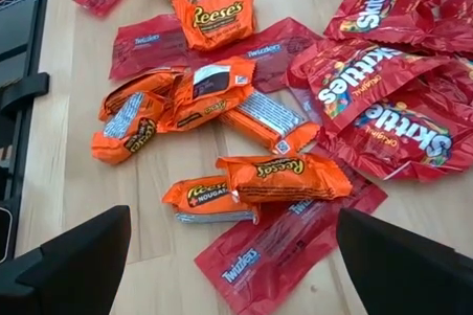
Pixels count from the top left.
Would nudging the orange candy wrapper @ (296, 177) a little to the right in the camera's view make the gap between the orange candy wrapper and the gripper smaller or larger?
Larger
Suppose the image is mirrored top-to-bottom; is the red packet @ (384, 14) then positioned higher in it than the orange candy wrapper?
No
Pulling the red packet @ (384, 14) to centre it in the picture: is the trailing edge its right or left side?
Right
Would a gripper nudging the red packet @ (384, 14) straight to the image's closest side edge push it right or left?
Right
